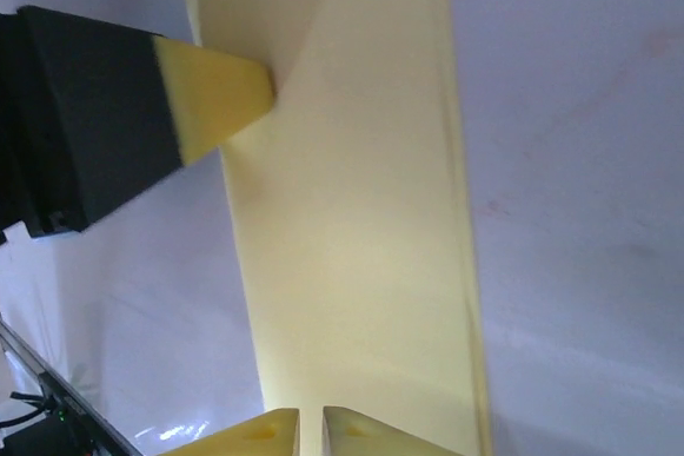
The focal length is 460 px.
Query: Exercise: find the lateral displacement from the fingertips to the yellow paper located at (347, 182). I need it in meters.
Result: 0.011 meters right.
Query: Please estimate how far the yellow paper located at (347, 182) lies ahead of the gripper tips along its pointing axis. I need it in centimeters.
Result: ~6.9 centimeters.
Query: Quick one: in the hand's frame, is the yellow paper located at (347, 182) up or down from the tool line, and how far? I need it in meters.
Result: 0.031 meters up.
